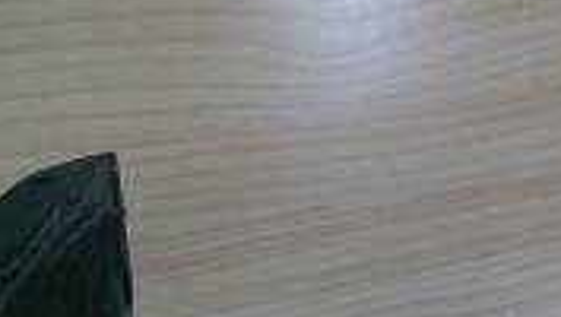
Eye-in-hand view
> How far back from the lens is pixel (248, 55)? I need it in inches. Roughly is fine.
Maybe 7 inches.
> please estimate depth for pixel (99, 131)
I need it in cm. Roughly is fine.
16 centimeters from the camera.
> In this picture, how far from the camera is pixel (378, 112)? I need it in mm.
Its depth is about 167 millimeters.
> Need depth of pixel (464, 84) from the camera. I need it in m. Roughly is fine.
Its depth is about 0.17 meters.
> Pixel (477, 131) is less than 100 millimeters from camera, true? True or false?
false
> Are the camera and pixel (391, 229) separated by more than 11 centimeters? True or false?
true
